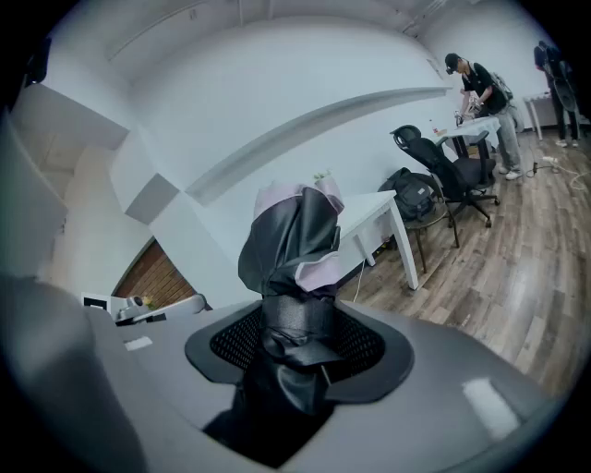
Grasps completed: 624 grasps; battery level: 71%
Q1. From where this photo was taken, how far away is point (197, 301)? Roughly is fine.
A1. The distance from the camera to point (197, 301) is 16 cm.

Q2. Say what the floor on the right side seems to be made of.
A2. Wood planks

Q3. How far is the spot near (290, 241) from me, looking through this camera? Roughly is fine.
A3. From the lens, the spot near (290, 241) is about 10 cm away.

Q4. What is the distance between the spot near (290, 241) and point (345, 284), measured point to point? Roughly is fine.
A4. A straight line from the spot near (290, 241) to point (345, 284) would be 132 cm long.

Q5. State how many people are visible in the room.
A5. Two people

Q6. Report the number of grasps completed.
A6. The number of grasps completed is 624.

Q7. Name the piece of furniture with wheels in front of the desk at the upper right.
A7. It is a black office chair.

